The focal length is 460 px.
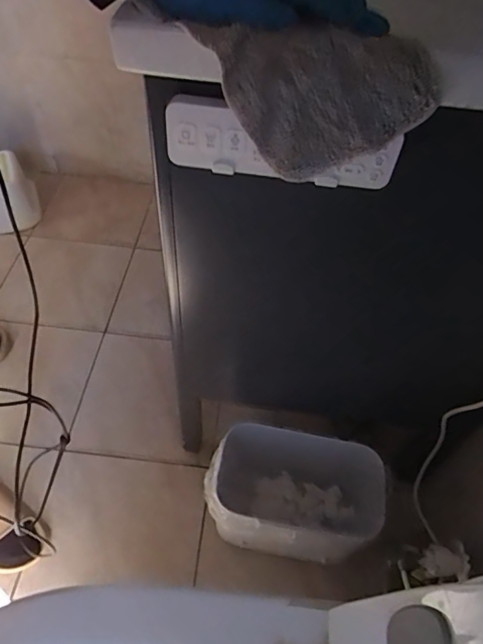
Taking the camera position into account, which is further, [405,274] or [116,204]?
[116,204]

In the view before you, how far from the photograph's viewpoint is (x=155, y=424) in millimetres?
967

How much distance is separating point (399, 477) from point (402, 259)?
1.493 feet

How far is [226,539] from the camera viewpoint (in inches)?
32.56

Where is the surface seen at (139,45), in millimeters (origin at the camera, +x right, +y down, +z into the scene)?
(-71, -192, 322)

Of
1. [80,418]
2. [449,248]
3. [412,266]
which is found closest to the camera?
[449,248]

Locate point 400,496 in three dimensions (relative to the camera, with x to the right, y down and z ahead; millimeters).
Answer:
(285, 311, 828)

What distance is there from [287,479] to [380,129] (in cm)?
64.1

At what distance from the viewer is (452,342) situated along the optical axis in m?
0.619

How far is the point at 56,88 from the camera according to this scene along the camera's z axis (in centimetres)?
130.6

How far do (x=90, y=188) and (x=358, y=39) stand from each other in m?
1.165

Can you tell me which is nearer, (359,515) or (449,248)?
(449,248)

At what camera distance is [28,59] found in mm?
1277

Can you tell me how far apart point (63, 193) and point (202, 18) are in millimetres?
1143

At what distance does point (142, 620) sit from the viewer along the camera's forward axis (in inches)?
17.52

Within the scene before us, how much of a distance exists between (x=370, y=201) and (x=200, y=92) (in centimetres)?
21.4

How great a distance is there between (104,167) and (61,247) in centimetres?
30.9

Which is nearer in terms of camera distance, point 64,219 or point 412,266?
point 412,266

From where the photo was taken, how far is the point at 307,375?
2.779 feet

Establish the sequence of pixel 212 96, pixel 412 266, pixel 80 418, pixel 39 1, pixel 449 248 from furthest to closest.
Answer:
pixel 39 1, pixel 80 418, pixel 412 266, pixel 449 248, pixel 212 96

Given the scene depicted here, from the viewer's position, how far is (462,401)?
2.222 ft

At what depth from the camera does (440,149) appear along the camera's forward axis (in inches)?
13.65

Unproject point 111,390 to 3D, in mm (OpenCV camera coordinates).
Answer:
(-287, 151, 1019)
